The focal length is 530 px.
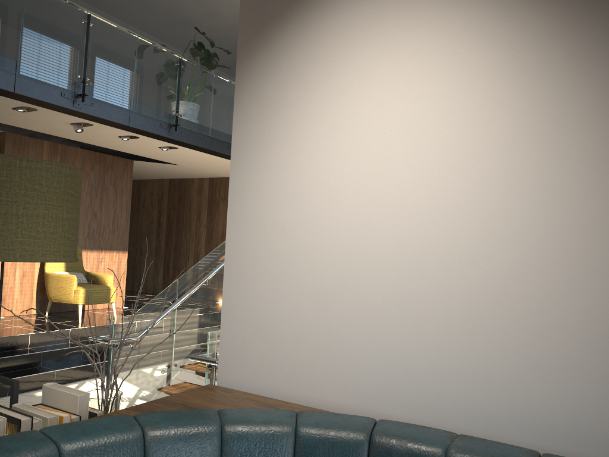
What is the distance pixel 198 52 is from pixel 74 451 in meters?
7.37

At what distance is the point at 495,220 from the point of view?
1.27 m

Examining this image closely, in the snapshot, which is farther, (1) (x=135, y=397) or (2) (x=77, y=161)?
(2) (x=77, y=161)

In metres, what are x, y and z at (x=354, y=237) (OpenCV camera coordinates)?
(0.14, 0.01, 1.45)

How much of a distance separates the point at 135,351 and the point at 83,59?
3.48 m

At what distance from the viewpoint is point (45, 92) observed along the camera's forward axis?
226 inches

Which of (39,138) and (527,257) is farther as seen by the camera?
(39,138)

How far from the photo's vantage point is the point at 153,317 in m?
5.01

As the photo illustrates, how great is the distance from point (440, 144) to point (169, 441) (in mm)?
953

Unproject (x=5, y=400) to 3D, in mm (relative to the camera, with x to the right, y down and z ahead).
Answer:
(-3165, 1747, 5584)

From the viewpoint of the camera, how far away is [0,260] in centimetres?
146

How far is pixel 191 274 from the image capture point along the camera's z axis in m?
5.44

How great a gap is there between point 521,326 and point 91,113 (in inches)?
240

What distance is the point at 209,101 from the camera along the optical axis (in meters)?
7.95

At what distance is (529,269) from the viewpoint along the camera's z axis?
4.02 feet

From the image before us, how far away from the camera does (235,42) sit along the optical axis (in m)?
11.8

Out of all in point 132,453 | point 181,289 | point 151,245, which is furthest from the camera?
point 151,245

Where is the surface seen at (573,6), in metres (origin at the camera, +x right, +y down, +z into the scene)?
(0.61, -0.52, 1.21)

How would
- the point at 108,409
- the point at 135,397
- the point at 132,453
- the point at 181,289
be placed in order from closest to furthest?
the point at 132,453 < the point at 108,409 < the point at 135,397 < the point at 181,289

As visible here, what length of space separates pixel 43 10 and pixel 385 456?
20.0ft

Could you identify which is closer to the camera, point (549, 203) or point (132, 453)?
point (132, 453)

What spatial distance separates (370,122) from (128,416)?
960mm

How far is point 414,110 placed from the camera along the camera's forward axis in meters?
1.38
